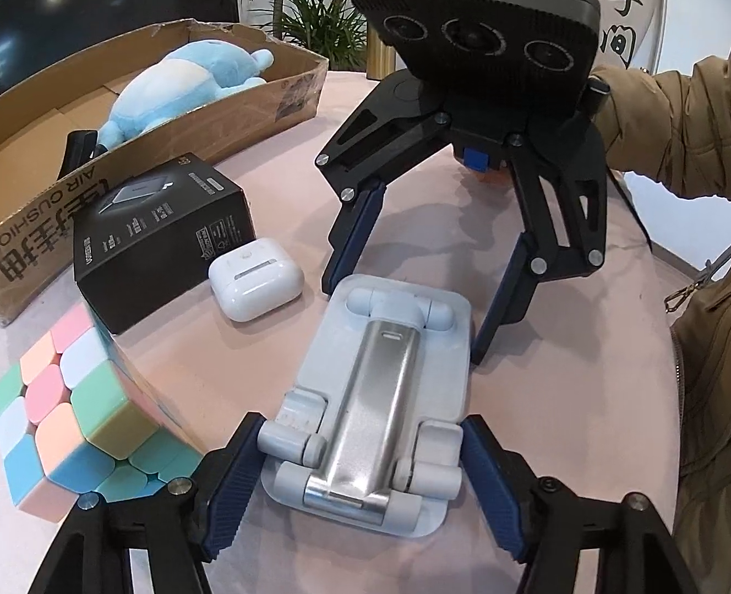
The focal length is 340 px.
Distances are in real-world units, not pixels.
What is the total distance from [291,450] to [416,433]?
0.147 feet

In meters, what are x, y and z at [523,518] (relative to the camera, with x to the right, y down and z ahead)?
(0.039, 0.052, 0.062)

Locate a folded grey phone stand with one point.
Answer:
[380,390]

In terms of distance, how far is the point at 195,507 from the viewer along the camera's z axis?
0.062 meters

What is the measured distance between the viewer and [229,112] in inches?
9.66

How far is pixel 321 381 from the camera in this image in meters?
0.126

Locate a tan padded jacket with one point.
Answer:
(721, 345)

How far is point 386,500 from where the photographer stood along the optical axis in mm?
93

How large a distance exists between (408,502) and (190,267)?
0.165m

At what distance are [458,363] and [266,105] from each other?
28.8 centimetres

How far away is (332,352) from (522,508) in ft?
0.307

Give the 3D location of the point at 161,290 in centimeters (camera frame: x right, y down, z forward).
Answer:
(-11.8, -0.6, 17.0)

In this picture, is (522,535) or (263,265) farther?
(263,265)

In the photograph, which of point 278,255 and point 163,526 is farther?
point 278,255

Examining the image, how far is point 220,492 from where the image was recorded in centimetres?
6.9

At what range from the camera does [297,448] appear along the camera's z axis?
101mm

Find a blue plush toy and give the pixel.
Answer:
(182,87)

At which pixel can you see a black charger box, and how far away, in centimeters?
[165, 235], 15.6 centimeters

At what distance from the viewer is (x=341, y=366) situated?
0.428 ft

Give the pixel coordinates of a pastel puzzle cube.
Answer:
(83, 417)

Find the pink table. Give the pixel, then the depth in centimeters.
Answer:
[309, 593], 8.9 centimeters

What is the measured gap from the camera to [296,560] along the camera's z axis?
0.322 ft

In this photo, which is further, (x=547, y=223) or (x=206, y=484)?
(x=547, y=223)
